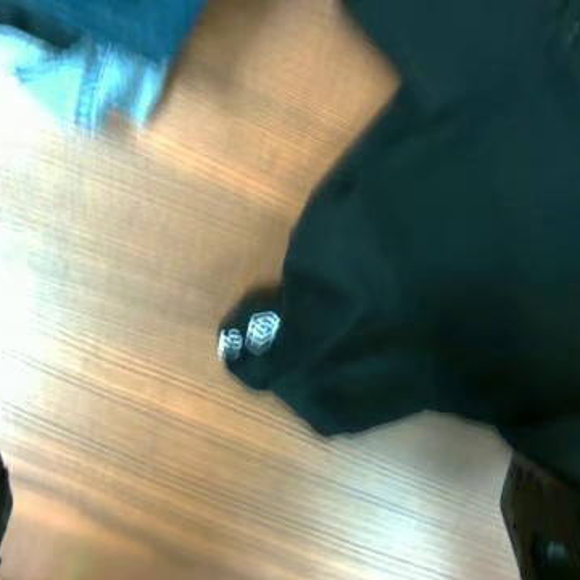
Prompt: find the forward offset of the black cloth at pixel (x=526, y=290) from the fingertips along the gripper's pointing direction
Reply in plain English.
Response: 227 mm along the approach axis.

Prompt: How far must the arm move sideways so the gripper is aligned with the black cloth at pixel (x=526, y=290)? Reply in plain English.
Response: About 169 mm right.

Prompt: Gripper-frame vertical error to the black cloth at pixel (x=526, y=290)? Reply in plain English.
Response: Move the gripper 73 mm down.

